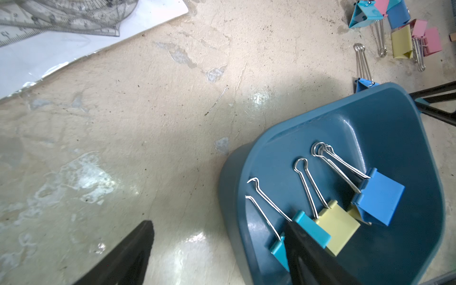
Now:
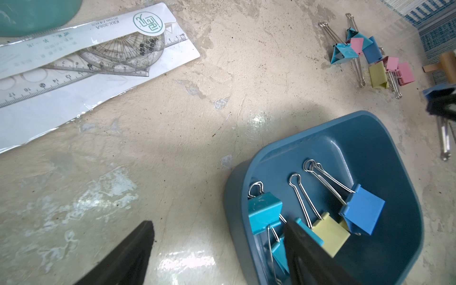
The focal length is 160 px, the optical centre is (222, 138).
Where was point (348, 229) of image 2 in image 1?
[358, 219]
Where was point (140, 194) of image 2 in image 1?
[116, 186]
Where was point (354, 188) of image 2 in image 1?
[369, 173]
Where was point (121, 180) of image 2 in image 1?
[90, 170]
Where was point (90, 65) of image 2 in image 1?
[35, 18]
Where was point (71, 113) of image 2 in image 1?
[12, 84]
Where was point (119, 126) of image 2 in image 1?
[83, 103]
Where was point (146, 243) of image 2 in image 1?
on the gripper
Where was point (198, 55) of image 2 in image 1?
[186, 10]
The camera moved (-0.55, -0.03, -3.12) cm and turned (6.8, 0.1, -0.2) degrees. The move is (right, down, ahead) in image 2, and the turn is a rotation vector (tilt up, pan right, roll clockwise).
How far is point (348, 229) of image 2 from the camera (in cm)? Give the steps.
Same point in image 1: (358, 219)
Lens distortion: small, but non-square pixels can throw off triangulation
Estimated depth ≈ 20.3 cm
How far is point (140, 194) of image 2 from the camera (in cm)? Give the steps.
Same point in image 1: (116, 186)
Lens distortion: small
Corrected for the turn = (116, 186) rotated by (-6.8, -0.1, 0.2) degrees = (111, 207)
Disparity in x = 111 - 140 = -29 px
Pixels from centre = 111 - 222 = -111 px
Depth = (focal length · move right - pixels from centre · move ahead) / disparity = (160 · (-0.55) - (-111) · (-3.12)) / (-29) = (-88 - 346.32) / (-29) = -434.32 / (-29) = 15.0 cm
